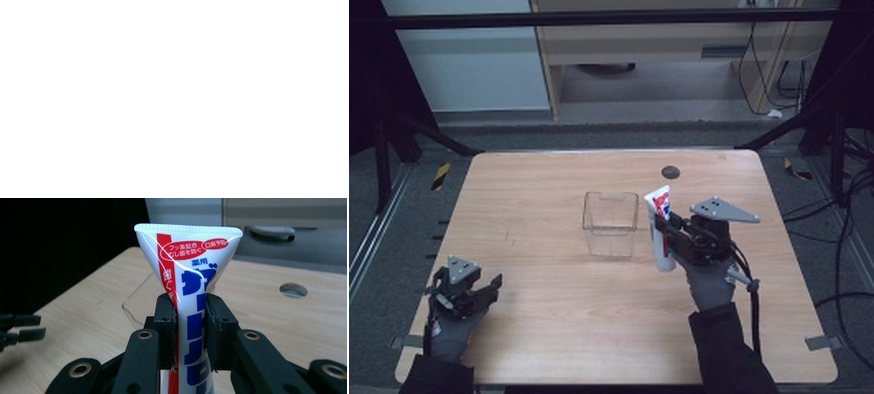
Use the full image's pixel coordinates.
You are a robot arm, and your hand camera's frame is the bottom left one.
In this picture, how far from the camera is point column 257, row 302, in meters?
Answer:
0.358 meters.
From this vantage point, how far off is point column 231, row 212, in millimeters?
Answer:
1318 millimeters.
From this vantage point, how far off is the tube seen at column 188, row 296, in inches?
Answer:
3.5 inches.
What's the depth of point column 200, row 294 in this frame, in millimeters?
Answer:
90 millimeters.
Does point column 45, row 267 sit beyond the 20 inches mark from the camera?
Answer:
Yes.
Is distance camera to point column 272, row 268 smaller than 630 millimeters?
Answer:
Yes.
